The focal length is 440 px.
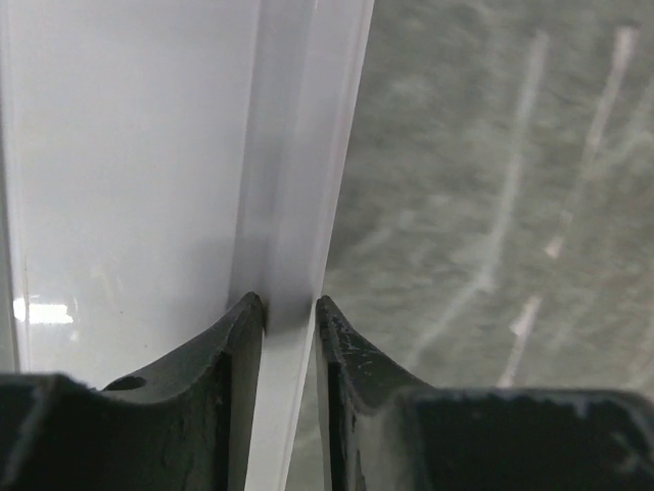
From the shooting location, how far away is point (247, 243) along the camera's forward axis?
14.8 cm

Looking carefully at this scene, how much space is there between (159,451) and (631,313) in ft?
0.842

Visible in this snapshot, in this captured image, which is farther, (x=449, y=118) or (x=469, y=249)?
(x=469, y=249)

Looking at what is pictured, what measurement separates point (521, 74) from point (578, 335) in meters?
0.138

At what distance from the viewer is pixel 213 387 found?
0.075m

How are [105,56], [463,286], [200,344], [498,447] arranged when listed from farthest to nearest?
[463,286], [105,56], [200,344], [498,447]

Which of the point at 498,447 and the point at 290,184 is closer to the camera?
the point at 498,447

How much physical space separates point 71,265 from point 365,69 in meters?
0.114

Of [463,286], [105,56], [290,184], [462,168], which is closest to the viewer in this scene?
[105,56]

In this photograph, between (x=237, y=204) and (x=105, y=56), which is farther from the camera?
(x=237, y=204)

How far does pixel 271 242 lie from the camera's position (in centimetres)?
14.8

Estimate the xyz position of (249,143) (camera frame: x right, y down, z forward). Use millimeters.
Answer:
(-24, -32, 137)

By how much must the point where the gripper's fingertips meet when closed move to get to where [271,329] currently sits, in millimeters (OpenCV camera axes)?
(-6, 11, 5)

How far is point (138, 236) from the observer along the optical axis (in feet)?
0.456

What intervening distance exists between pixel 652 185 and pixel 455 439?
0.226 meters

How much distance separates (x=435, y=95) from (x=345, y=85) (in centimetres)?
3.6

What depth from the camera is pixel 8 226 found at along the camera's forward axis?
0.127 metres

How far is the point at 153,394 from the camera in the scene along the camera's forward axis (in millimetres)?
65

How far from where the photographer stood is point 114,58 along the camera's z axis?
119mm

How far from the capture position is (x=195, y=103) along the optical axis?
12.9cm

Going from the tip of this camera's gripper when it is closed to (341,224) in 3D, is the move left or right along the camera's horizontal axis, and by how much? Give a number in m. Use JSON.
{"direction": "right", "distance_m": 0.018}

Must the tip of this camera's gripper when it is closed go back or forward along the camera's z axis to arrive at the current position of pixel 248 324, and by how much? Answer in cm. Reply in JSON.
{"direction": "back", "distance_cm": 3.5}

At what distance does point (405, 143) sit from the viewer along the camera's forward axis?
0.157 metres

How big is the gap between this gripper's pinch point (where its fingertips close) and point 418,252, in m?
0.058

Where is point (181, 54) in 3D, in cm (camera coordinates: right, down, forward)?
(-4.1, -5.4, 12.3)

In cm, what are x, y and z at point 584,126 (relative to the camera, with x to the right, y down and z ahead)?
(10.3, -4.8, 18.0)

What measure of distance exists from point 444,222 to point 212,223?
8.9 cm
